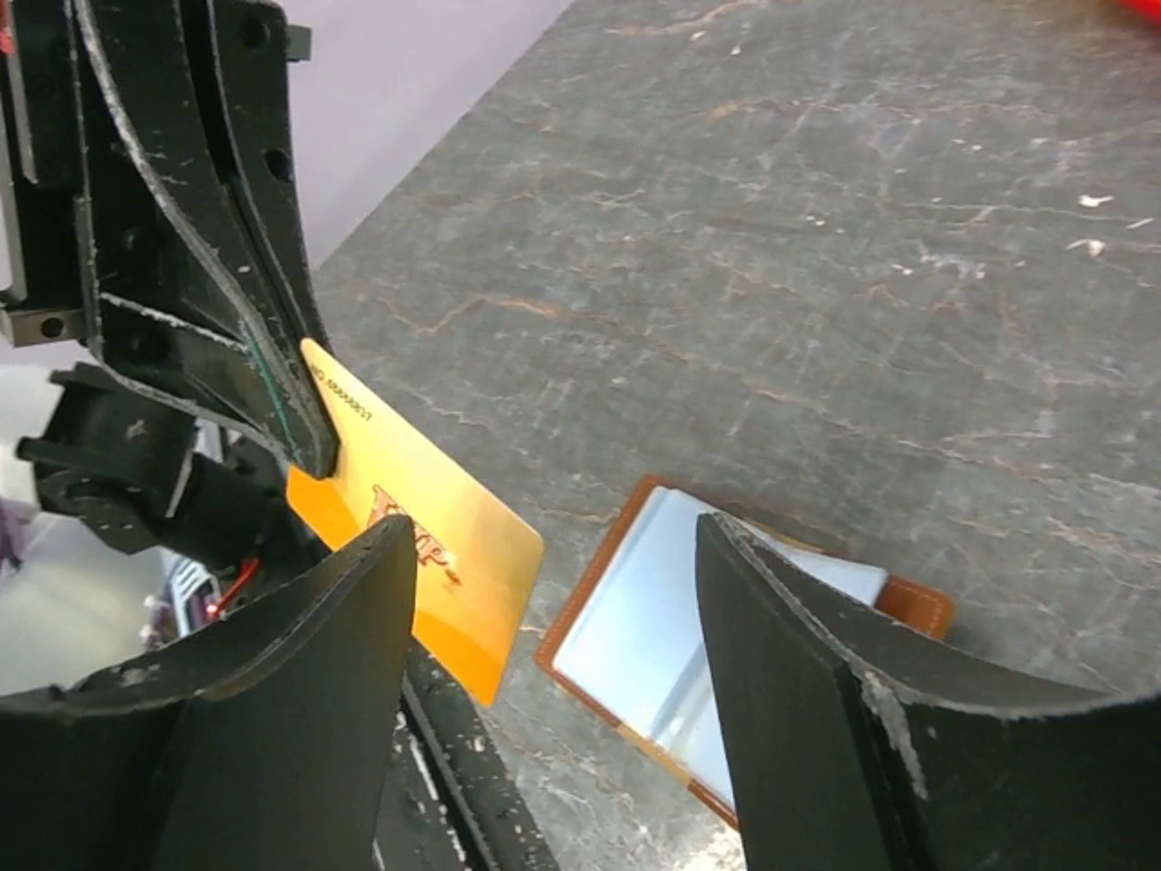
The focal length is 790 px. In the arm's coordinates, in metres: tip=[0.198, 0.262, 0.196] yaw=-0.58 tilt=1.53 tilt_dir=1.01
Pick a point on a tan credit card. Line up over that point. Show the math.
Tan credit card: at (398, 476)
Where the gripper would land: (832, 753)
Error right in the image ≈ -0.040 m
Error up in the image ≈ 0.025 m
Image right, in the arm's axes = (cos(yaw), sin(yaw)) = (cos(-0.58), sin(-0.58)) = (0.836, -0.548)
Image up, in the arm's axes = (-sin(yaw), cos(yaw)) = (0.548, 0.836)
Move = error right × image right + error up × image up = -0.040 × (0.836, -0.548) + 0.025 × (0.548, 0.836) = (-0.020, 0.043) m
Target = tip + move = (0.198, 0.262) + (-0.020, 0.043) = (0.178, 0.305) m
Length of the move = √((-0.020)² + 0.043²) = 0.047 m
Lined up before moving (within 0.02 m)? 0.047 ≥ 0.02, so no
